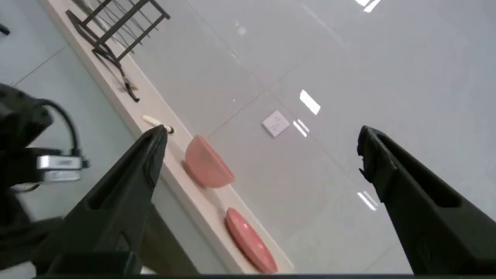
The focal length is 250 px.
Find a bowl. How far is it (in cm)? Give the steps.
Pixel: (207, 164)
Endpoints: (188, 147), (222, 186)
Apparent size = √((222 − 188)² + (186 − 147)²) = 52 px
Real size ≈ 12.0 cm
Depth = focal length × real size ÷ apparent size = 250 × 12.0 ÷ 52 = 57.7 cm
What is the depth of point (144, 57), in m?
1.23
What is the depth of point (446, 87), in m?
0.98
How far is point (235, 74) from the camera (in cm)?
112.4
